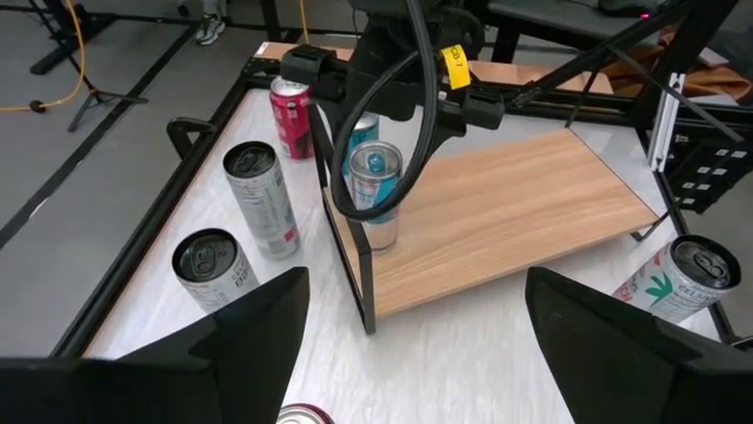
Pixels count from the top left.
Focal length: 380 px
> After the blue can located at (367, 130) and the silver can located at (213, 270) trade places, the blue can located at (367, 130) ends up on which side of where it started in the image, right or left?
left
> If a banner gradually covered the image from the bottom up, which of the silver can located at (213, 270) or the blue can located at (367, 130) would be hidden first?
the silver can
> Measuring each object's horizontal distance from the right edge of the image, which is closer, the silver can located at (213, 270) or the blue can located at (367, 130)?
the blue can
